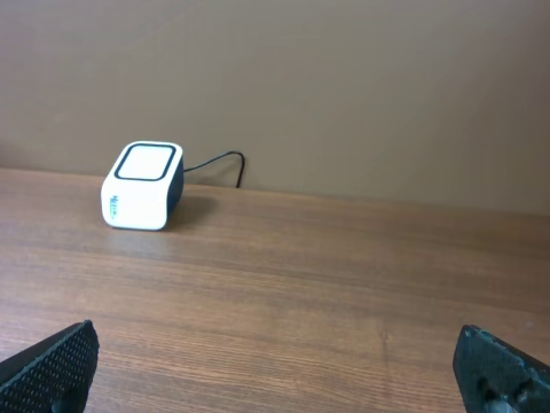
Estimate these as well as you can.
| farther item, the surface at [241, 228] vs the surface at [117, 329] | surface at [241, 228] |
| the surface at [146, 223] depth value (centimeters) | 49.7 |
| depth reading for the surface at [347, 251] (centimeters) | 47.4 |
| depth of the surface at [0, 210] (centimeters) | 53.6 |
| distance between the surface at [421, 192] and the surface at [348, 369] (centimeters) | 38.2 |
